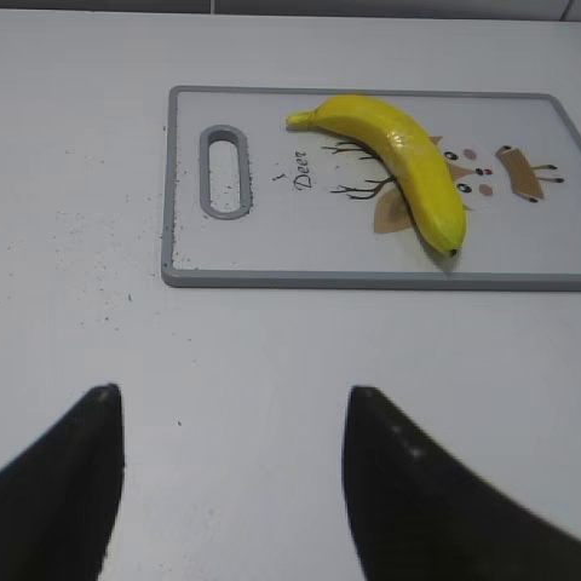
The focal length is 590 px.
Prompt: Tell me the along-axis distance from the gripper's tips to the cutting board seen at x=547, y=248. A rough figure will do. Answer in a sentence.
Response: For the fingertips to be even with the cutting board seen at x=547, y=248, the arm must advance 315 millimeters.

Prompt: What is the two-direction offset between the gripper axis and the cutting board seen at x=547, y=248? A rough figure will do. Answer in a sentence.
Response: In the gripper frame, pointing the fingers straight at the cutting board seen at x=547, y=248 calls for a shift of 232 millimeters to the right and 64 millimeters down.

